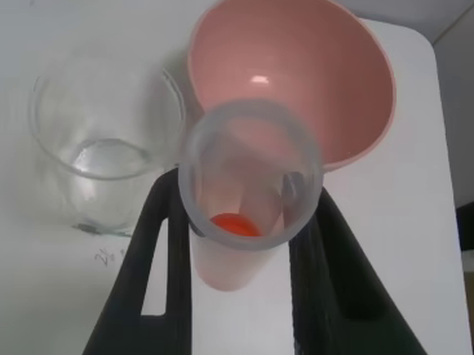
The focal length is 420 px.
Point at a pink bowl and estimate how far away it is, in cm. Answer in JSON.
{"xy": [284, 49], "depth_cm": 34.7}
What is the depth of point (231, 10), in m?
0.32
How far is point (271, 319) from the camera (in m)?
0.30
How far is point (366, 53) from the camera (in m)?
0.31
